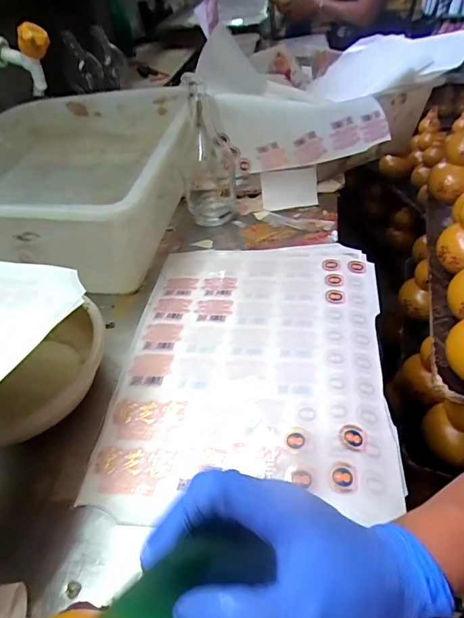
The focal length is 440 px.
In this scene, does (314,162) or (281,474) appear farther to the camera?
(314,162)

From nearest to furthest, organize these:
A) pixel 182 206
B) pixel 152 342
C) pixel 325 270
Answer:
pixel 152 342 → pixel 325 270 → pixel 182 206

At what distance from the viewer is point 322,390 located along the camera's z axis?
44.7 centimetres

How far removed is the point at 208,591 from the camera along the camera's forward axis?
200mm

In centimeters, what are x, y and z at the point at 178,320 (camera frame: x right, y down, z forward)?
(-6.5, 1.4, 54.1)

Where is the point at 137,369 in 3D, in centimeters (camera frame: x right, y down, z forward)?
(-10.5, 6.7, 49.1)

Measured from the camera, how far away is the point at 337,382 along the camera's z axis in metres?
0.454

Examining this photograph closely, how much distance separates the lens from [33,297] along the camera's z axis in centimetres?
40.1

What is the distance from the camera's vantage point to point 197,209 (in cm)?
72.6

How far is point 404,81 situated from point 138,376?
0.635 meters

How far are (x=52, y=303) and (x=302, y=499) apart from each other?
27.3 centimetres

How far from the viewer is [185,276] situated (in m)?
0.617

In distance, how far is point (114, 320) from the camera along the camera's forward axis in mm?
560

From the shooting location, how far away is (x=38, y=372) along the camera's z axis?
44.3cm

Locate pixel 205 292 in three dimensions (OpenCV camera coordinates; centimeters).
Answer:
(-3.4, -2.2, 57.9)

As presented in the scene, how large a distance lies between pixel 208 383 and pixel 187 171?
1.353ft

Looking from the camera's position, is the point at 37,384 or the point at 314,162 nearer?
the point at 37,384

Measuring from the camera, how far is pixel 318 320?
52.3cm

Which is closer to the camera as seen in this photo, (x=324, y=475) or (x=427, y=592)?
(x=427, y=592)

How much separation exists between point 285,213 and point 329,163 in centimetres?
10.5

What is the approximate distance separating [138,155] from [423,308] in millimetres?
637

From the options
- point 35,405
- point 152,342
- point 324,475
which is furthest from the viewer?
point 152,342

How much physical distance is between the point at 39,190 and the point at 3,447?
48.2 cm
